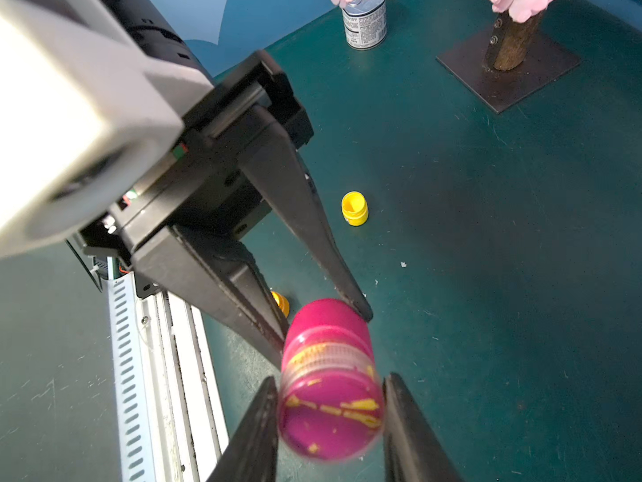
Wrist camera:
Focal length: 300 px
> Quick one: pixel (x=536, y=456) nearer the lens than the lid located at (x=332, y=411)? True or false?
false
